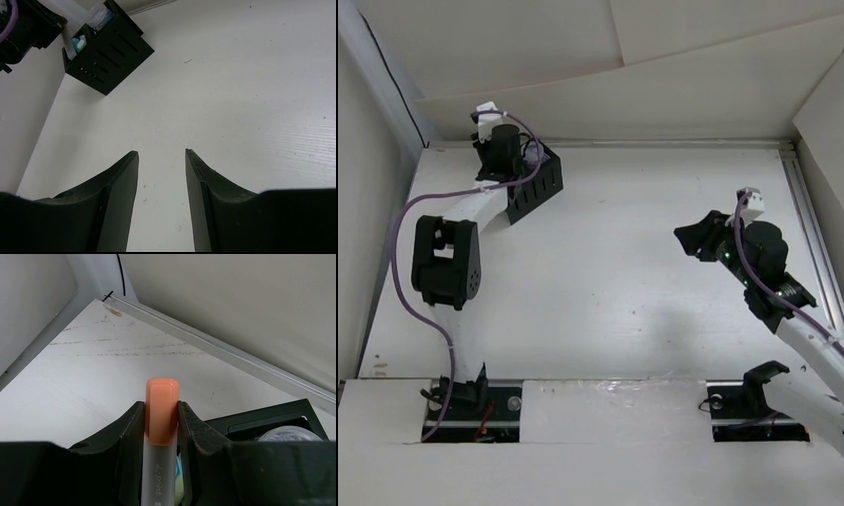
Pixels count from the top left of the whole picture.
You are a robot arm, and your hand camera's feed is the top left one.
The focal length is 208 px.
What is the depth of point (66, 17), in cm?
87.0
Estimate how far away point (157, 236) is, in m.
0.36
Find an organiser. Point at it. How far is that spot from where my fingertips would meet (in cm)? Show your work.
Where the fingertips would meet: pixel (161, 154), depth ≈ 14.9 cm
Organiser: pixel (107, 52), depth ≈ 49.3 cm
Forward = object depth − fingertip depth = 49.3 − 14.9 = 34.4 cm
Right of the fingertips ≈ -14.1 cm
Down from the fingertips ≈ -19.8 cm
Distance = √(forward² + right² + down²) = √(34.4² + (-14.1)² + (-19.8)²) = 42.1 cm
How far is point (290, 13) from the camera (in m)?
0.37
